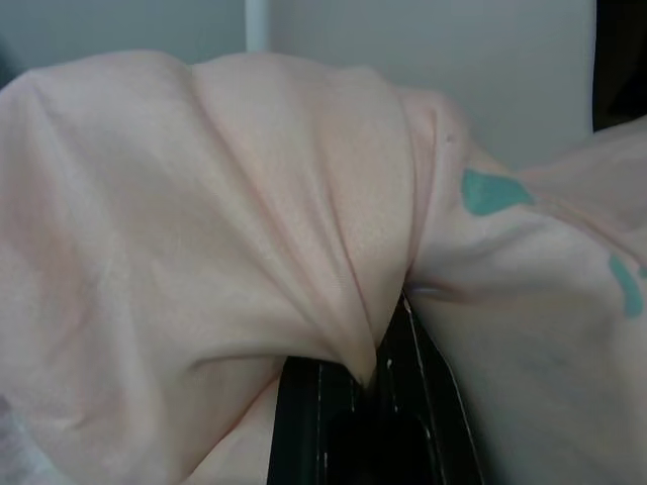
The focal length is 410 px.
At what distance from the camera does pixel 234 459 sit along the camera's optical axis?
0.253 feet

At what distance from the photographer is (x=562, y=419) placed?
6.9 cm

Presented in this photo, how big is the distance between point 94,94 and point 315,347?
6.9cm

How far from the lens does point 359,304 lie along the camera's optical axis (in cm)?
6.9

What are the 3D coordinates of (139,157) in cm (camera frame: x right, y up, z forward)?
(-3.6, 1.6, 7.9)

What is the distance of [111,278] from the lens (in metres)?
0.077

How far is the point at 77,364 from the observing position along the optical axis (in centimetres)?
8.1

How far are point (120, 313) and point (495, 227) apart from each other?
0.232ft

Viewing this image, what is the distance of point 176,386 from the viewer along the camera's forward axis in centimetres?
7.9

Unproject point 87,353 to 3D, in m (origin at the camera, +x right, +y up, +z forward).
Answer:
(-0.047, -0.022, 0.081)

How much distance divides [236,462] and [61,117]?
0.078m

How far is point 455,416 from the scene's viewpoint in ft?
0.211

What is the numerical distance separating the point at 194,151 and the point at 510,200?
0.058 meters

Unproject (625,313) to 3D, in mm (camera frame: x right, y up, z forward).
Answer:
(47, -11, 64)

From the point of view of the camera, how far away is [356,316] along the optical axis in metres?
0.068

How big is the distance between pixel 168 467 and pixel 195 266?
40 mm

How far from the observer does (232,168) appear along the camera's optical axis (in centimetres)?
7.4

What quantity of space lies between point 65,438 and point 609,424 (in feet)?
0.325
